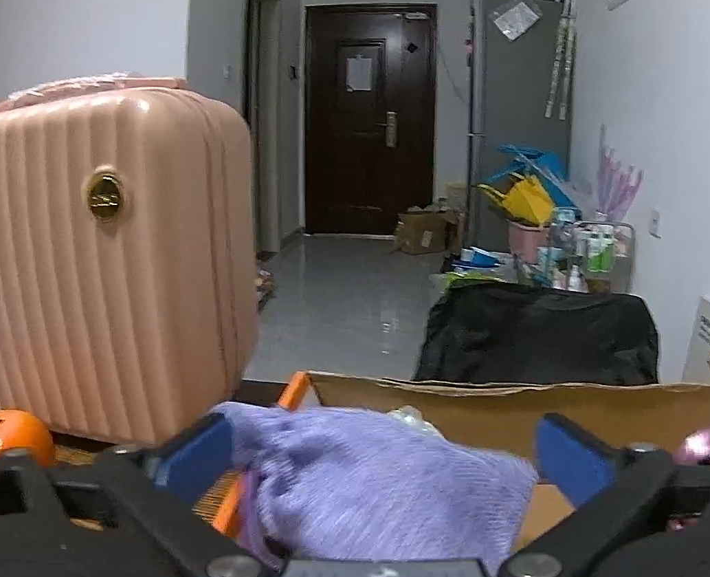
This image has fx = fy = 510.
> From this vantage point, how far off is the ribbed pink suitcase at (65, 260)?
27.5cm, roughly.
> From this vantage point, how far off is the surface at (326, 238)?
460.1cm, roughly.
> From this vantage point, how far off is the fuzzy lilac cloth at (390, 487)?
16.5cm, roughly.
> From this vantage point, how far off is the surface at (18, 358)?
30.2cm, roughly.
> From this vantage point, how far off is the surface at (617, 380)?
94.7cm, roughly.
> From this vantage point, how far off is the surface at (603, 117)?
204.1cm, roughly.
